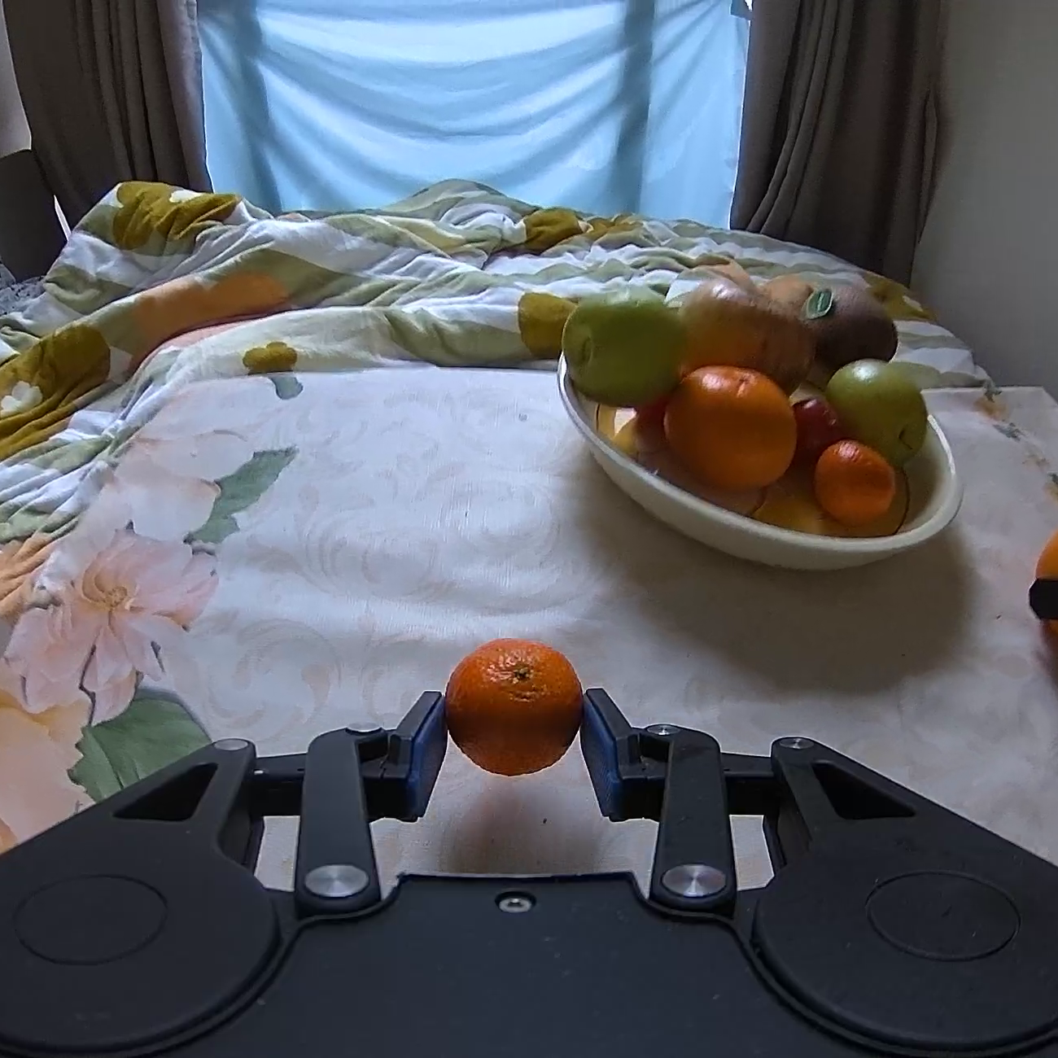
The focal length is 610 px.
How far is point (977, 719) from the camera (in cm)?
17.4
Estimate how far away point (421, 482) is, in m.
0.26
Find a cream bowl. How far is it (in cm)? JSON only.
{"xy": [759, 537], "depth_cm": 19.1}
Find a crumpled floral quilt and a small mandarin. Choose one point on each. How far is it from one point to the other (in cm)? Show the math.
Crumpled floral quilt: at (188, 277), depth ≈ 68.9 cm
Small mandarin: at (514, 705), depth ≈ 12.9 cm
Difference across the image ≈ 63.1 cm
Depth difference = 68.9 - 12.9 = 56.0 cm
Straight-line distance = √(difference across the image² + depth difference²) = √(63.1² + 56.0²) = 84.4 cm
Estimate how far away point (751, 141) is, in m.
1.02
